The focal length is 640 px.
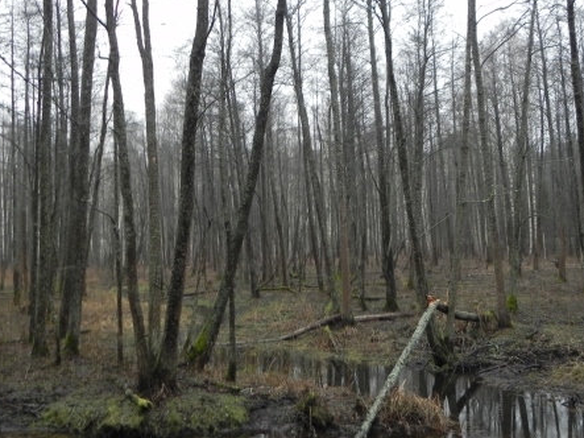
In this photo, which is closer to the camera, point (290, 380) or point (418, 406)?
point (418, 406)

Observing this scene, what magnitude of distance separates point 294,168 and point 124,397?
37.8 metres

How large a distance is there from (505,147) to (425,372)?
100ft

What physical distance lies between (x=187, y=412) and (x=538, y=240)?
27336 millimetres

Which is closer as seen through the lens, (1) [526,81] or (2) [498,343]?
(2) [498,343]

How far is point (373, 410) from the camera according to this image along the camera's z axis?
845 centimetres

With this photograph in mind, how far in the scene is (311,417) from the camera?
8.74m

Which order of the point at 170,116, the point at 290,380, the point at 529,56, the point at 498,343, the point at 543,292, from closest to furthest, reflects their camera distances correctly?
the point at 290,380 < the point at 498,343 < the point at 529,56 < the point at 543,292 < the point at 170,116

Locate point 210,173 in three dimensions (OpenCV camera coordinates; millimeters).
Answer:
(-3220, -1797, 25122)

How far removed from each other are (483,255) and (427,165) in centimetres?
753

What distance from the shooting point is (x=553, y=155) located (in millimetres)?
30971

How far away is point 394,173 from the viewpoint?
32539mm

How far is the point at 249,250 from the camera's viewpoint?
24.4 m

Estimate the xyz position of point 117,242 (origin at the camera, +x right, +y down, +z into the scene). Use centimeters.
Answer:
(-297, 39, 1091)

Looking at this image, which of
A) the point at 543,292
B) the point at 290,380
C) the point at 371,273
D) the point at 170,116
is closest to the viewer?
the point at 290,380

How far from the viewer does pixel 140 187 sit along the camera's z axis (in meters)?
45.8

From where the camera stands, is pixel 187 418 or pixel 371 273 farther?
pixel 371 273

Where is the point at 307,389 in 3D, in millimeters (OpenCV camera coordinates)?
(238, 2567, 9719)

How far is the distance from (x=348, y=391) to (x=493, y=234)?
6.57 metres

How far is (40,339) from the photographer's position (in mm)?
12103

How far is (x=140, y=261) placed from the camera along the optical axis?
4919cm

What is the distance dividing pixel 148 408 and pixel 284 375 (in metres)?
3.21

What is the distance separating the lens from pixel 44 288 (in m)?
12.0
